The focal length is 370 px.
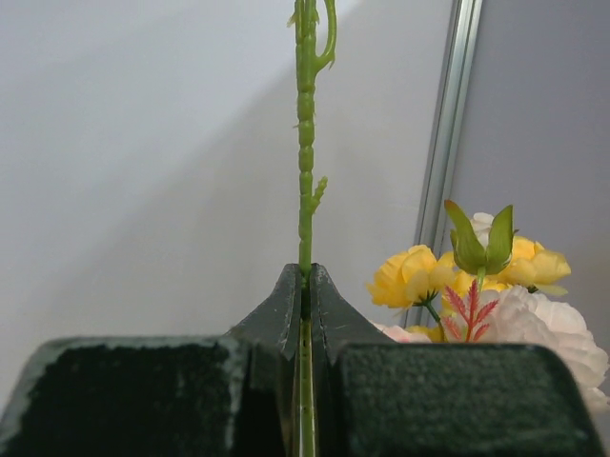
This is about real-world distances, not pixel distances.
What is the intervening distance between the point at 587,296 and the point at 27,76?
688 mm

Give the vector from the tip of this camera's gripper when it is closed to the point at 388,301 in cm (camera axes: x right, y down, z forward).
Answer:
(5.6, 3.1, 10.8)

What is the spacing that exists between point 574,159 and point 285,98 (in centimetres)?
36.0

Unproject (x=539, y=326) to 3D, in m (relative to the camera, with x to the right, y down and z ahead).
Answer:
(0.093, 0.038, 0.149)

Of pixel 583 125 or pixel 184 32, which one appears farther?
pixel 184 32

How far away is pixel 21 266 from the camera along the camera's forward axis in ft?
1.732

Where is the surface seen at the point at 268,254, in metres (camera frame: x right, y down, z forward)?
(-0.061, 0.034, 0.554)

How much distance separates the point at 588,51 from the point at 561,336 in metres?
0.339

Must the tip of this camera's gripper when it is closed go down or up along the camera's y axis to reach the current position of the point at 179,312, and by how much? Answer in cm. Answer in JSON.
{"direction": "down", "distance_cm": 10.4}

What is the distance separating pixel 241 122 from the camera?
530mm

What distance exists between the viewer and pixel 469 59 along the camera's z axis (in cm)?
54.5

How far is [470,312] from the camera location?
0.160 m

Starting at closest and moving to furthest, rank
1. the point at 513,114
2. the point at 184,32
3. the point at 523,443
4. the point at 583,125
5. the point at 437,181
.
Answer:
the point at 523,443
the point at 583,125
the point at 513,114
the point at 184,32
the point at 437,181

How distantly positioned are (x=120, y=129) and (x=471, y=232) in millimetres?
500

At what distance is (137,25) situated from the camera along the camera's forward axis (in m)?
0.494

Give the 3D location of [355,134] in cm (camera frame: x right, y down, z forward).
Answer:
(6.9, -14.3, 55.0)

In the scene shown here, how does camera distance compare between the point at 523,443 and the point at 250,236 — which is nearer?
the point at 523,443

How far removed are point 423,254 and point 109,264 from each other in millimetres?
467

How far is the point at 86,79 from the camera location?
498mm

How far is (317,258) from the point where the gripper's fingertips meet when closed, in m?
0.415

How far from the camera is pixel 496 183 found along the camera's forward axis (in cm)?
46.2

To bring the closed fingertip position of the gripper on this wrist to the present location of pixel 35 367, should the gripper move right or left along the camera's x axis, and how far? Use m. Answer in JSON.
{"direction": "left", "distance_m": 0.023}

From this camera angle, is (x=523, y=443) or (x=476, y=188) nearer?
(x=523, y=443)

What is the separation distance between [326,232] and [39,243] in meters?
0.412

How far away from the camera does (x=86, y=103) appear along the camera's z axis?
503 millimetres

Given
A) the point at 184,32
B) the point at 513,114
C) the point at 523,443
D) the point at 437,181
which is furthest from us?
the point at 437,181

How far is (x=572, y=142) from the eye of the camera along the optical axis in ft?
1.170
